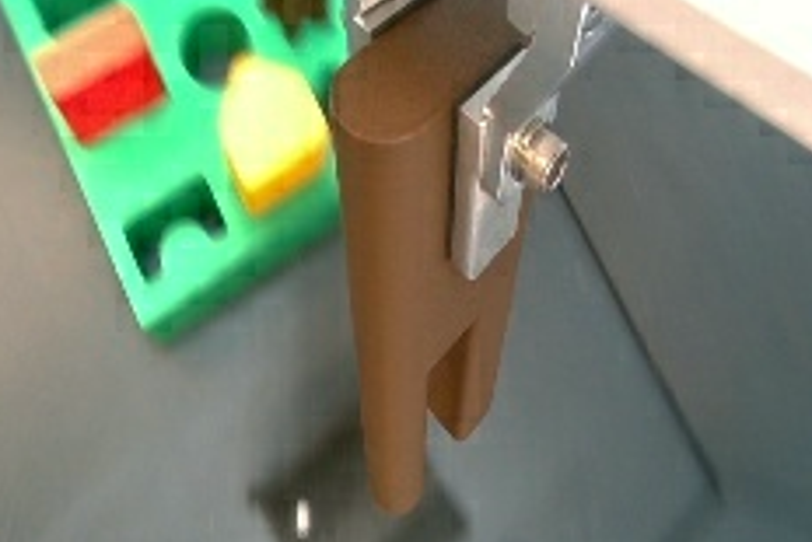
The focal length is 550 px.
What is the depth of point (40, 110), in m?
0.421
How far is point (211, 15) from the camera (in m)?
0.418
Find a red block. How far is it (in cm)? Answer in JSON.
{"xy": [103, 71], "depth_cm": 33.6}
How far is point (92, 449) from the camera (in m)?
0.385
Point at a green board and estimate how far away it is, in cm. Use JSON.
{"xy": [180, 236], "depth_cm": 37.6}
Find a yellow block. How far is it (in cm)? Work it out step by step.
Location: (271, 127)
Edge pixels: (225, 144), (318, 113)
Size in pixels = sqrt((318 - 225)^2 + (144 - 113)^2) = 98 px
Actual size ≈ 6.1 cm
Depth = focal length * actual size / size in pixels = 550 * 6.1 / 98 = 34.2 cm
